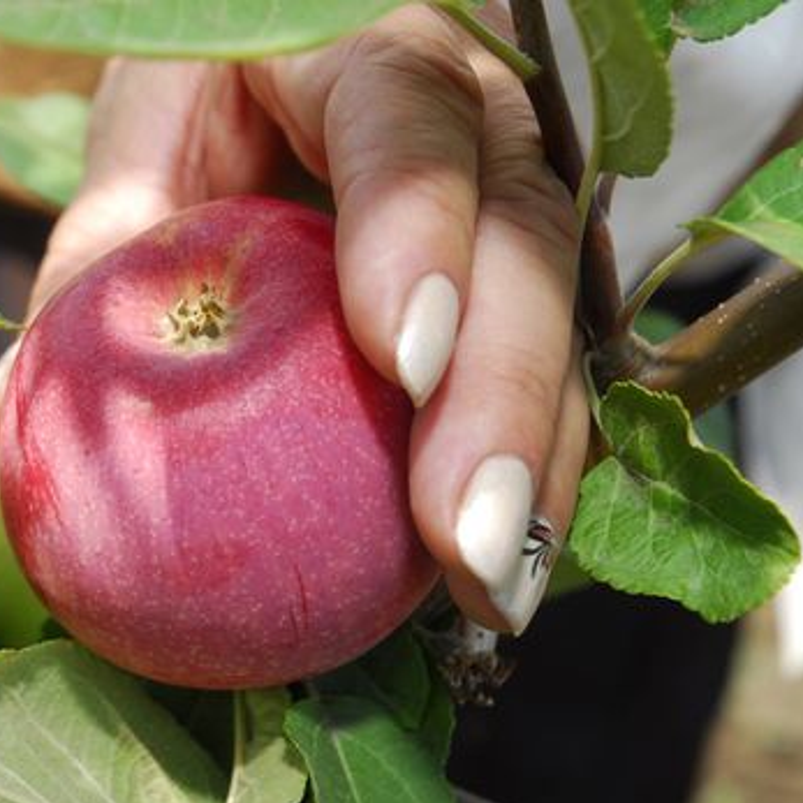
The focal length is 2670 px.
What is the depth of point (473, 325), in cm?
37.8
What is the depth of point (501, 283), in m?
0.380
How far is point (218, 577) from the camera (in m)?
0.368
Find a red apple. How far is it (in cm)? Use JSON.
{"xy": [211, 457], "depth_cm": 36.8}
